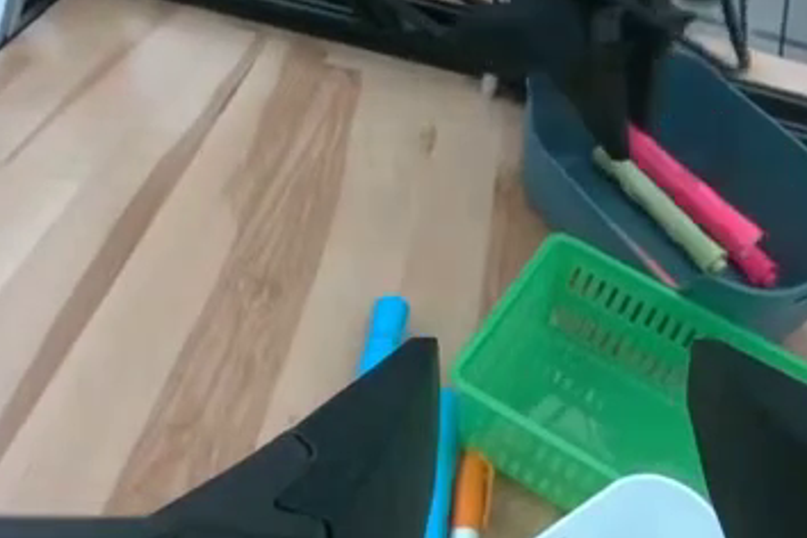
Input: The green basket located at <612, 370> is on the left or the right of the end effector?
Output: To grasp the green basket located at <612, 370>, the jaws have to slide right.
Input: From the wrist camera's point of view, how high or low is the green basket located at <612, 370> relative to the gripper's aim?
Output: The end-effector-frame vertical offset from the gripper line to the green basket located at <612, 370> comes out to 14cm down.
